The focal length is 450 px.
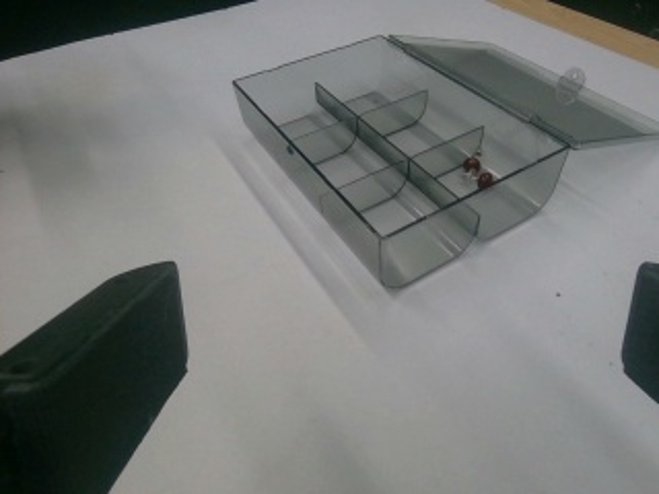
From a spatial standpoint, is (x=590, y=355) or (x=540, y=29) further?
(x=540, y=29)

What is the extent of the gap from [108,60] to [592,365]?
1.607 ft

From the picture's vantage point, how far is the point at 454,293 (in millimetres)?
226

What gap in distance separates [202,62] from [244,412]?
1.178ft

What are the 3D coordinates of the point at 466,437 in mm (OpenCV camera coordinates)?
(55, 77, 177)

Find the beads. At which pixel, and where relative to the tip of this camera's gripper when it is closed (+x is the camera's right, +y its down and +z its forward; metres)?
(478, 173), offset (0.081, -0.054, 0.172)

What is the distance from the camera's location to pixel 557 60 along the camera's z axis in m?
0.389

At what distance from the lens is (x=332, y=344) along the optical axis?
0.696 feet

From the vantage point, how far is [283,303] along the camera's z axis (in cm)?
23.1

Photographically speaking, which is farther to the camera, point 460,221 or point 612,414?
point 460,221

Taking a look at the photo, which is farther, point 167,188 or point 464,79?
point 167,188

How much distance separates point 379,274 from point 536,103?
0.726 feet

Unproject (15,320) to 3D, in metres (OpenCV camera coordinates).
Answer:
(-0.161, 0.038, 0.238)

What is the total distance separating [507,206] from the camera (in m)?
0.233

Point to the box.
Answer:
[382,163]

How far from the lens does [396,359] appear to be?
204 millimetres

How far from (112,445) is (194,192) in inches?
9.79

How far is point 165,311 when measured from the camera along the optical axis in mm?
80

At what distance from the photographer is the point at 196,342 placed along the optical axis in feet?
0.719
